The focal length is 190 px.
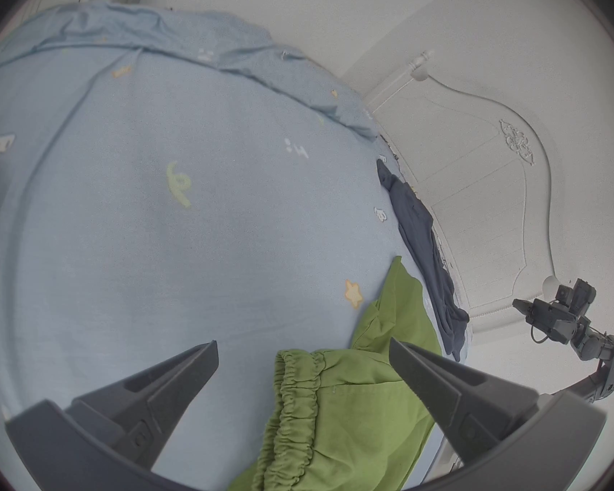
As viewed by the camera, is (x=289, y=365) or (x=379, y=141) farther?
(x=379, y=141)

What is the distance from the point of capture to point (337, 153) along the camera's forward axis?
39.3 centimetres

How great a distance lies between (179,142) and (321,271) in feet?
0.687

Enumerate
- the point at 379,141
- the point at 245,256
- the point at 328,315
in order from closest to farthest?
the point at 245,256, the point at 328,315, the point at 379,141

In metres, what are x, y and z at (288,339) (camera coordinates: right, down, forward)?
(-0.016, 0.081, 0.151)

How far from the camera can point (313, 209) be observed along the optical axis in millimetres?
250

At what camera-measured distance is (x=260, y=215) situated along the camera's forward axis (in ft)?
0.617

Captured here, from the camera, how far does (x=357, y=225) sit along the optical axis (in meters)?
0.309

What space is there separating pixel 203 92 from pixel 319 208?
25.1 centimetres

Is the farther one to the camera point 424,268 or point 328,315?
point 424,268

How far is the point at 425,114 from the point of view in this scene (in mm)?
738

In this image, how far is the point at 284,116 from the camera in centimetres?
31.9

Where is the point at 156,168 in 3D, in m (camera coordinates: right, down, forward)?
(-0.135, -0.071, 0.133)

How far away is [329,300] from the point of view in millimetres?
200

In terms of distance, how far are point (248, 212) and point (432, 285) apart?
0.477m

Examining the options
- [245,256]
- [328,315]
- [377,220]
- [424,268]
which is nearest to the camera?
[245,256]

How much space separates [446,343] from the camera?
15.13 inches

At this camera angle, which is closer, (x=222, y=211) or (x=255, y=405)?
(x=255, y=405)

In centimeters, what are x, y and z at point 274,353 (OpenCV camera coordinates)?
(-2.6, 8.8, 13.8)

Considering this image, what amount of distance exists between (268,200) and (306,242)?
0.064m

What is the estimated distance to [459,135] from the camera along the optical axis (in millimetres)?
633

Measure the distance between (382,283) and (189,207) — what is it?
11.14 inches

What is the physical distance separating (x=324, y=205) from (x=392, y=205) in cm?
31.0
